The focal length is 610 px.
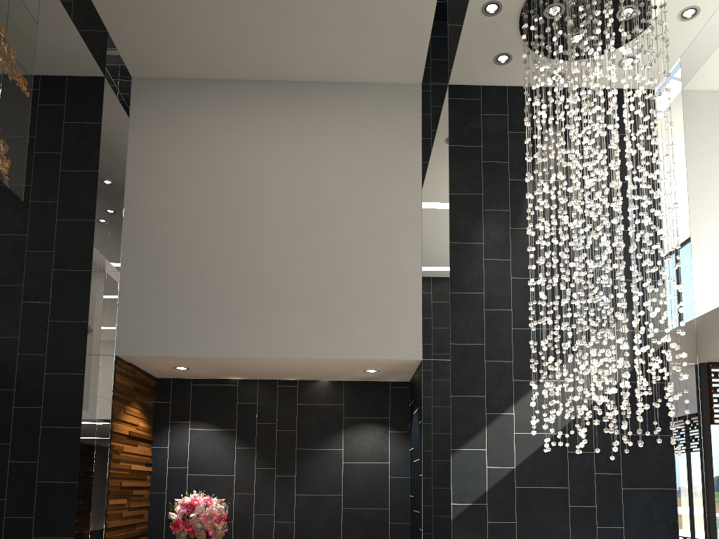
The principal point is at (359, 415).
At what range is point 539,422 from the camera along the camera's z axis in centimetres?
631

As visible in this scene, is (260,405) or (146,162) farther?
(260,405)

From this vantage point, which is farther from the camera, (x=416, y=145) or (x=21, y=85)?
(x=416, y=145)

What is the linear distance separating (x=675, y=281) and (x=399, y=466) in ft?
12.3

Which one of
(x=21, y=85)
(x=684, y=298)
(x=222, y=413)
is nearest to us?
(x=21, y=85)

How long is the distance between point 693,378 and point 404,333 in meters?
3.09

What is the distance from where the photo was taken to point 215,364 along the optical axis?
6730mm

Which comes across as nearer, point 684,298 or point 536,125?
point 536,125

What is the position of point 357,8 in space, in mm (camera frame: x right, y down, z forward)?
(-17, -3829, 5705)

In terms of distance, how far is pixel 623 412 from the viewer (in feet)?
16.7

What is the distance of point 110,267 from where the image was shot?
643cm

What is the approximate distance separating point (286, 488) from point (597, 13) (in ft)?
19.0

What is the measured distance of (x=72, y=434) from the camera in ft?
20.4

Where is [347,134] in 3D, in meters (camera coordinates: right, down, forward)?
(-0.14, -3.09, 6.66)

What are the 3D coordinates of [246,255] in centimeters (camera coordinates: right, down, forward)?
(-121, -171, 647)

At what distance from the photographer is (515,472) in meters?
6.24

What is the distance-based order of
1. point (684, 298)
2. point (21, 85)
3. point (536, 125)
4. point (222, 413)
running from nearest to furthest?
point (21, 85)
point (536, 125)
point (684, 298)
point (222, 413)

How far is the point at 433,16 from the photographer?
5.79 meters

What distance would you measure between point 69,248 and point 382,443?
4.13 metres

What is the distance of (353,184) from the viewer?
259 inches

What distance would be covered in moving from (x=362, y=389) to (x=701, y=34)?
16.6ft

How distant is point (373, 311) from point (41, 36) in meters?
4.32

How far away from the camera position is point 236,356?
6334mm
